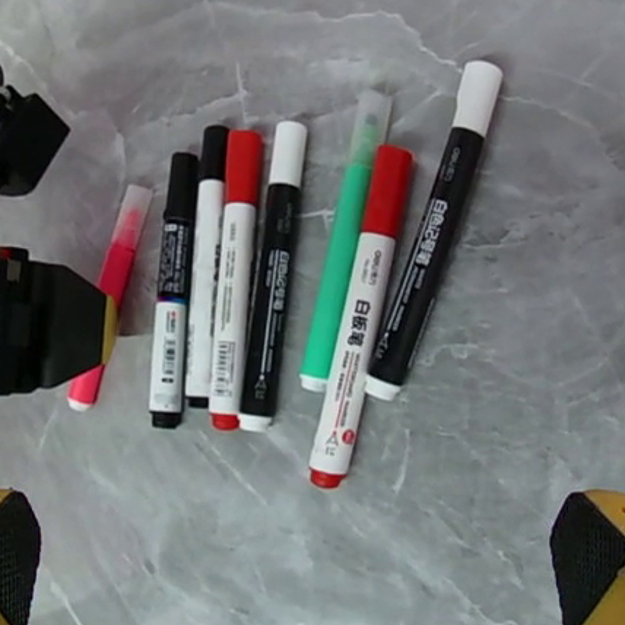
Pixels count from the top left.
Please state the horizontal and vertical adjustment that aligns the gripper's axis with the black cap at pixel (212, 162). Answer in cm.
4.3cm to the left; 3.0cm down
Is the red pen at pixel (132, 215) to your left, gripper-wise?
yes
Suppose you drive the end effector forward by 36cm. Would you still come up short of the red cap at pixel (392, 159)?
no
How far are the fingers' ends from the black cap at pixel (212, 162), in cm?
24.5cm
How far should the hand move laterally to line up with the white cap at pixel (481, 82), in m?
0.076m to the right
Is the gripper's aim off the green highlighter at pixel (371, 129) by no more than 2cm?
no
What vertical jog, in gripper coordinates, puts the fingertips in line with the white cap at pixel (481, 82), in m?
0.027m up
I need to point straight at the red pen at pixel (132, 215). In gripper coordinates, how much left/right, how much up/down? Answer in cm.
9.7cm to the left; 7.2cm down
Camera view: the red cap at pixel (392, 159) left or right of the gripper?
right
